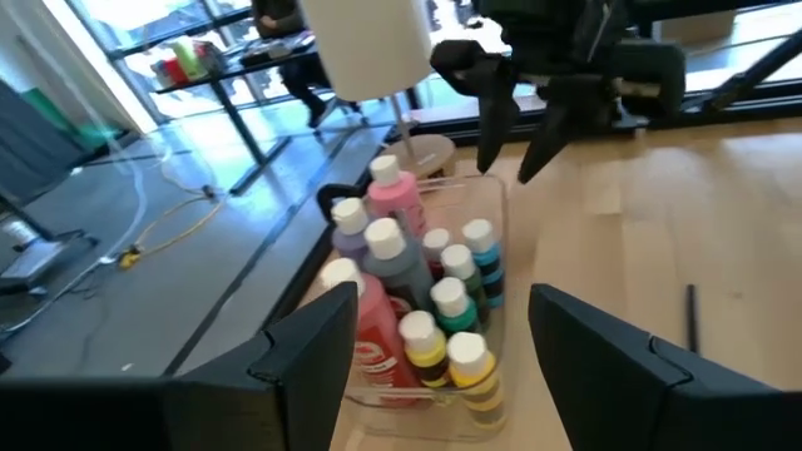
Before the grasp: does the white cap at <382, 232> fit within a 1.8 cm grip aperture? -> No
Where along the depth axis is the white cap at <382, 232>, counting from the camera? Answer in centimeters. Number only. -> 32.2
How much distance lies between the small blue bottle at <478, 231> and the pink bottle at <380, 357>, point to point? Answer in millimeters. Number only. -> 147
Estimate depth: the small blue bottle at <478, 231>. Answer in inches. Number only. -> 15.2
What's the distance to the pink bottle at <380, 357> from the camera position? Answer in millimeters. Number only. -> 328
